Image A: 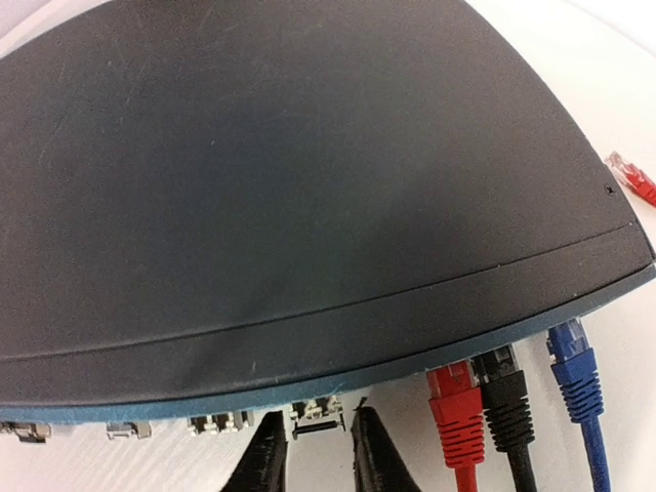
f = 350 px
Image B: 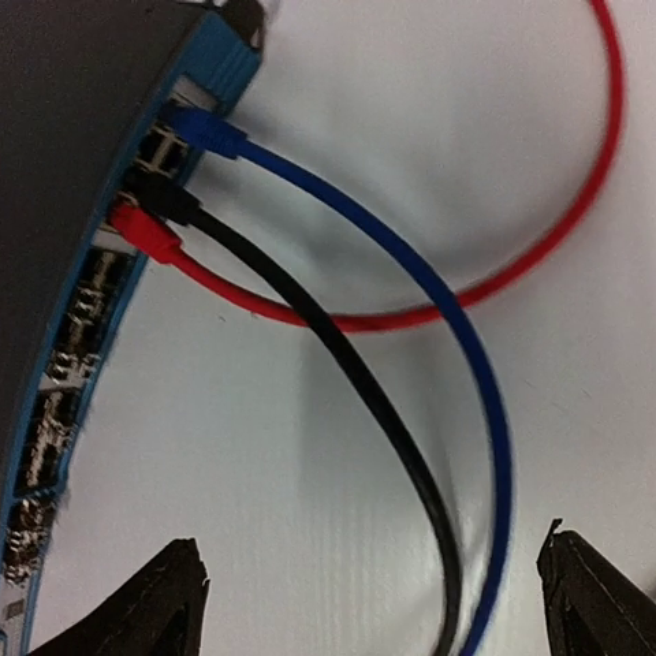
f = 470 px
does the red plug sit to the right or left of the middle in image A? Right.
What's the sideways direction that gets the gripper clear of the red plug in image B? Right.
